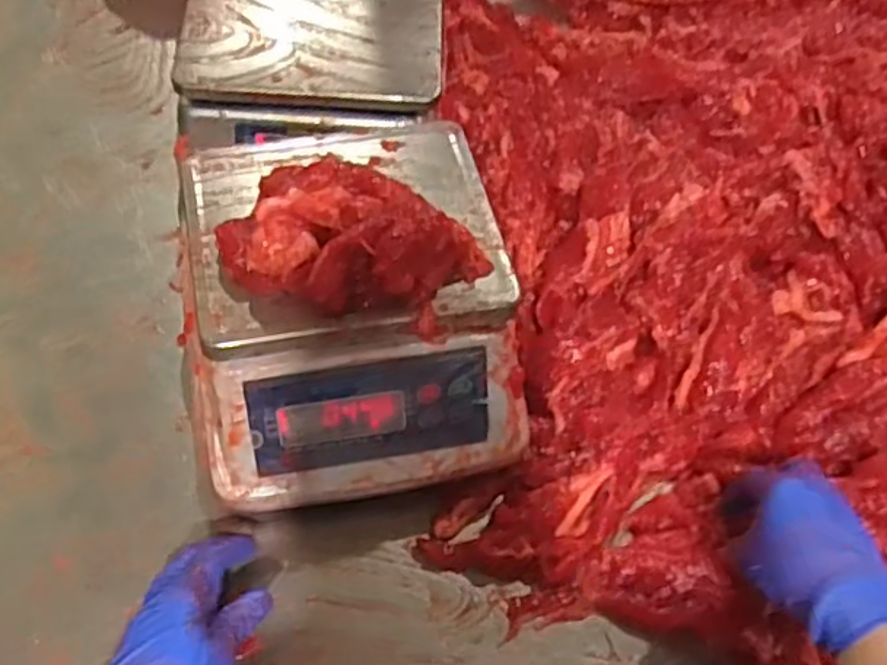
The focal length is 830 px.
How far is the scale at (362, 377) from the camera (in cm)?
59.1
